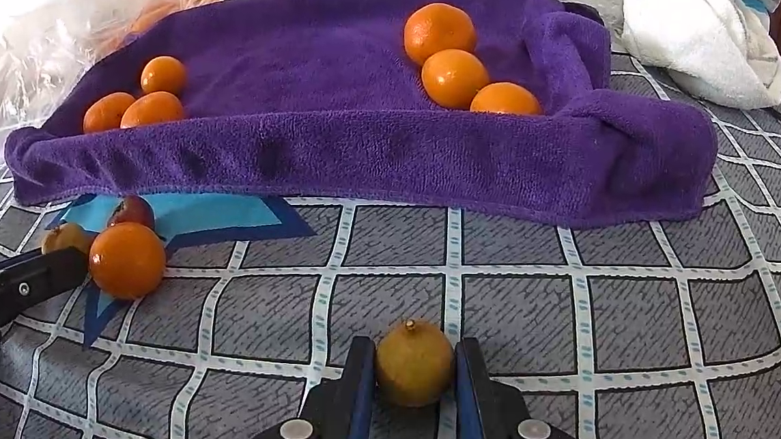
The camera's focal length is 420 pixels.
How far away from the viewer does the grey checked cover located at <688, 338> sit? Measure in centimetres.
12.0cm

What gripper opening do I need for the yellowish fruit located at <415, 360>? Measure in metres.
0.021m

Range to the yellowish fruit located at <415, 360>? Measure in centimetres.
10.6cm

